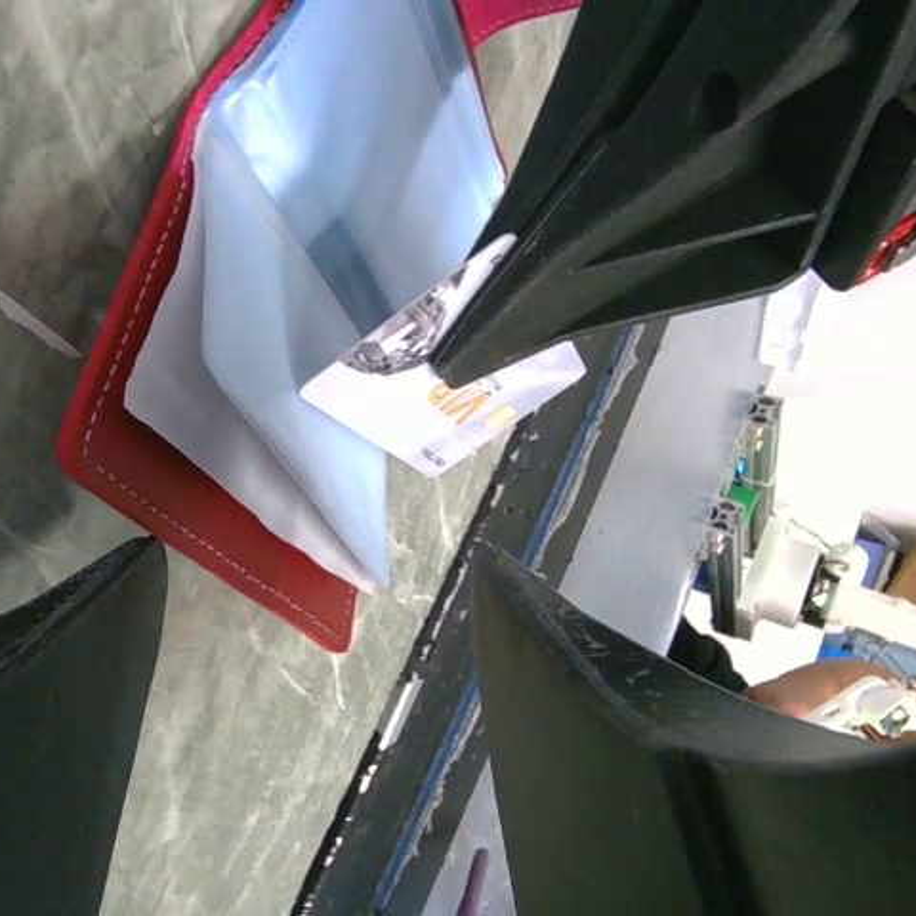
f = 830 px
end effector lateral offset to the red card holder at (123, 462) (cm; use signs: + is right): -3.3
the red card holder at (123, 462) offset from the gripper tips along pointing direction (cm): 1.0
